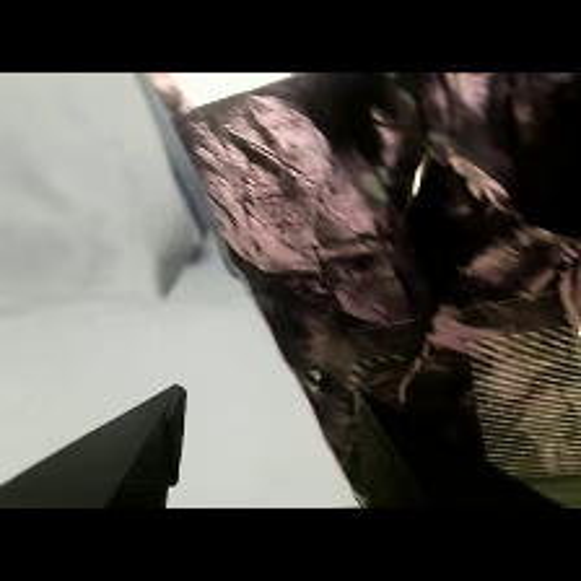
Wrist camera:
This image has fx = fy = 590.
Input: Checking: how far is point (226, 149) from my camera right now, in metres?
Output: 0.231 metres
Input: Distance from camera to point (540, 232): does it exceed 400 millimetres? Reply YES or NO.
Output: NO
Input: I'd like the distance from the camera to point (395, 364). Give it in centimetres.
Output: 28.6 centimetres
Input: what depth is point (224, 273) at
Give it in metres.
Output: 0.271 metres
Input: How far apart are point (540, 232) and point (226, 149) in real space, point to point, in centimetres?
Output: 12.5 centimetres
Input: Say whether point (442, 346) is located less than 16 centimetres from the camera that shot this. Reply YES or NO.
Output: NO
